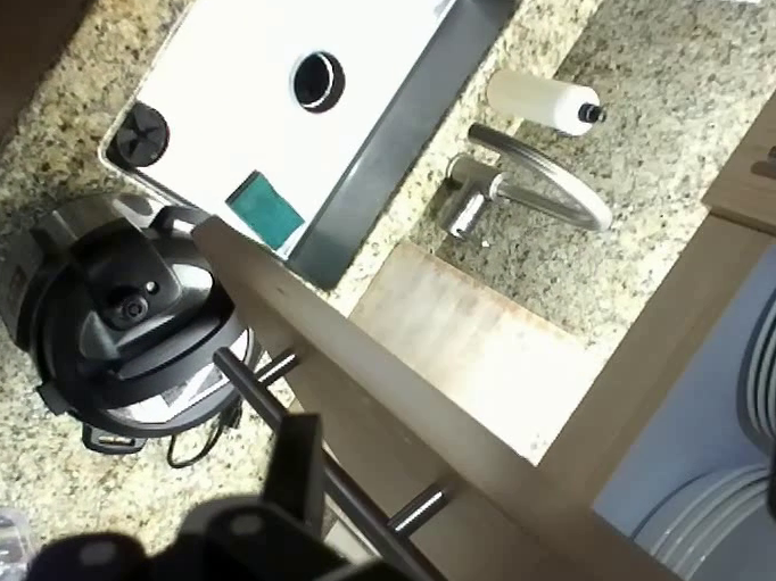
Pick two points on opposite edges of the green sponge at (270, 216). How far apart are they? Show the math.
Physical size ≈ 10.9 cm
Endpoints: (240, 186), (290, 236)
Size in the image = √((290 − 240)² + (236 − 186)²) = 71 px
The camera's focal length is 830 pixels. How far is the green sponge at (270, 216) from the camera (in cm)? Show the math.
Distance from the camera = focal length × physical size ÷ size in the image = 830 × 10.9 ÷ 71 = 127.4 cm
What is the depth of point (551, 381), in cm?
102.4
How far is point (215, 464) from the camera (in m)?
1.235
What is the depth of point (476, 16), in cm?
124.6
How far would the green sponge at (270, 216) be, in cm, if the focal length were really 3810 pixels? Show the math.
Distance from the camera = focal length × physical size ÷ size in the image = 3810 × 10.9 ÷ 71 = 584.9 cm
